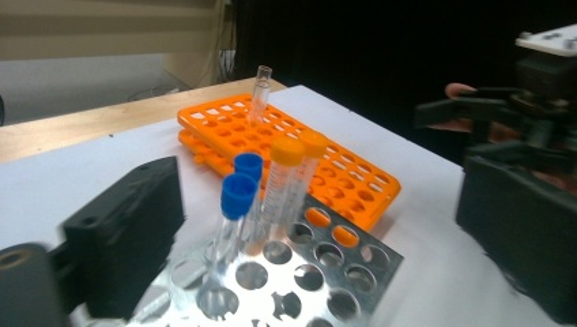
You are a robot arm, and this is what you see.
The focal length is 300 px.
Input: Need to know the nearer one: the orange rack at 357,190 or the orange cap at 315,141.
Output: orange cap
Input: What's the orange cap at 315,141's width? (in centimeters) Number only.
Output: 1.6
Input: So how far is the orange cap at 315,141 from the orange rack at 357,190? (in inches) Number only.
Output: 4.8
